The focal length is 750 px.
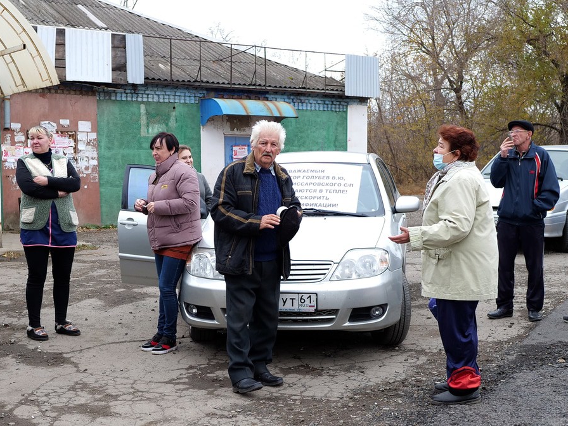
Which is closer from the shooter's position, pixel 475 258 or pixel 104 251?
pixel 475 258

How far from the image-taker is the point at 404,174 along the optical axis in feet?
115

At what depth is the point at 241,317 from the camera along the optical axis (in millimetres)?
4922

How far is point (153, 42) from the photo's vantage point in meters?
20.2

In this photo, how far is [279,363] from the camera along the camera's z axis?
569cm

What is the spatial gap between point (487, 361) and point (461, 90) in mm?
28534

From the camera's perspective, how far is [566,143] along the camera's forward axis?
26.8 m

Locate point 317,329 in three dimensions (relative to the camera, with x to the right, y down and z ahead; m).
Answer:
(0.24, 0.86, 5.52)

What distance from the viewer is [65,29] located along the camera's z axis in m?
16.3

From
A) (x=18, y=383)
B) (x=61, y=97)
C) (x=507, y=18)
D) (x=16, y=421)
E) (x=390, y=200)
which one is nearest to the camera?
(x=16, y=421)

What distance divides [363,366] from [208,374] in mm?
1158

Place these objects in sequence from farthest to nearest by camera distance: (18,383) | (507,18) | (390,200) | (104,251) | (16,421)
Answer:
(507,18) → (104,251) → (390,200) → (18,383) → (16,421)

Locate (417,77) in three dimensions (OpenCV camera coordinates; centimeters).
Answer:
(600, -610, 3392)

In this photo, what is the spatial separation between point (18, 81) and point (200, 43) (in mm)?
6315

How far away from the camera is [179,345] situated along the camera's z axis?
630 cm

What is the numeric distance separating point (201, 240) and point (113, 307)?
2.41 m

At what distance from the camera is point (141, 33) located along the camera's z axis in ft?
62.8

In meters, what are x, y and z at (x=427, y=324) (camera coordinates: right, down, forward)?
(1.34, 1.04, 7.02)

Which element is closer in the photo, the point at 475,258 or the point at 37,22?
the point at 475,258

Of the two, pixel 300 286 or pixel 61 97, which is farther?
pixel 61 97

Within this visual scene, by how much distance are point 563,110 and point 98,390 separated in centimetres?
2435

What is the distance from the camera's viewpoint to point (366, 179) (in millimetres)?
6785

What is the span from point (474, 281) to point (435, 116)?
95.6 feet
